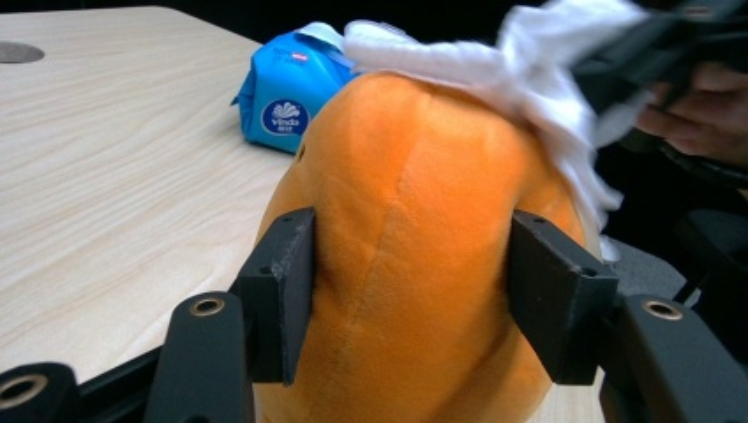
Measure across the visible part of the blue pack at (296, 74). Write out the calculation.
Real size ≈ 11.1 cm
Opposite edges: (247, 137), (332, 29)
Apparent size = sqrt((332 - 247)^2 + (137 - 29)^2) = 137 px
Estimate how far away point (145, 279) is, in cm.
18.7
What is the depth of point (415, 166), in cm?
8.3
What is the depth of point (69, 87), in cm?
30.1
